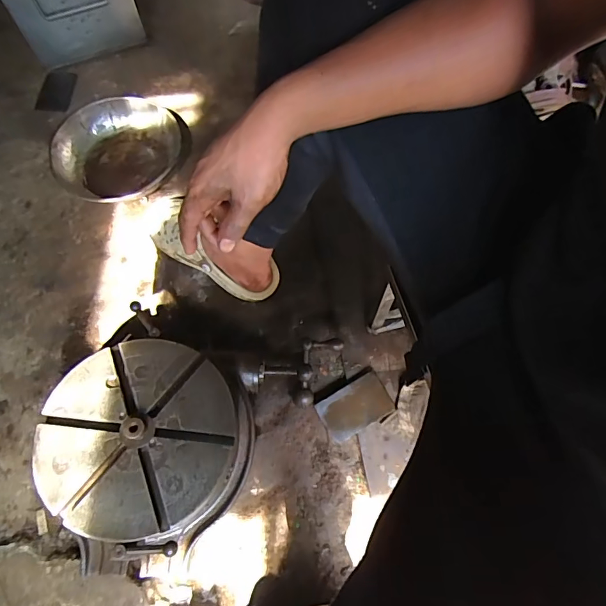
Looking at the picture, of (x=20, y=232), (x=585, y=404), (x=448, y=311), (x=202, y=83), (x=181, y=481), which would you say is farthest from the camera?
(x=202, y=83)

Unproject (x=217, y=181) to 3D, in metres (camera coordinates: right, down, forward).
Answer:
(-0.069, -0.098, 0.337)

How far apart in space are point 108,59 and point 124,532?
1154 millimetres

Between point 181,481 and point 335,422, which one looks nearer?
point 181,481

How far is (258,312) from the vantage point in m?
0.756

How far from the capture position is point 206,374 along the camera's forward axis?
57.6 cm

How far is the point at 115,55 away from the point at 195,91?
0.963 feet

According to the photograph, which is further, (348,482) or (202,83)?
(202,83)

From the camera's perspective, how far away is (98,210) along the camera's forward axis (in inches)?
33.63

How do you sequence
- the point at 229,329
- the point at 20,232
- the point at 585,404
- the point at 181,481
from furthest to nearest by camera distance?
the point at 20,232 → the point at 229,329 → the point at 181,481 → the point at 585,404

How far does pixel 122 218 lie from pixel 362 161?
63.3 cm

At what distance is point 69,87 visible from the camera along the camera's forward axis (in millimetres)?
1066

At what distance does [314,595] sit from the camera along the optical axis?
585 millimetres

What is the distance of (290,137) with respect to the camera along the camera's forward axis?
0.327 meters

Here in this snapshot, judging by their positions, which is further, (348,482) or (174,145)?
(174,145)

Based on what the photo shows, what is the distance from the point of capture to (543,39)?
11.38 inches

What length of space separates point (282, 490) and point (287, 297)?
1.057 ft

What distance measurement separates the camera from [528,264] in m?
0.292

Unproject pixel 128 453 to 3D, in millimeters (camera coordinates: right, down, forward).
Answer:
(-221, 191, 529)

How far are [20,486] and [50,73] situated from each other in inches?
39.27

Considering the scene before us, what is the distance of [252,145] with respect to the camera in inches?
12.75

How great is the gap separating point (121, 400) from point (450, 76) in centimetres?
52.6

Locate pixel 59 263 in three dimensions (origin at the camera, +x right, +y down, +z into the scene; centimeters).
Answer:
(-47.1, -7.6, 80.9)
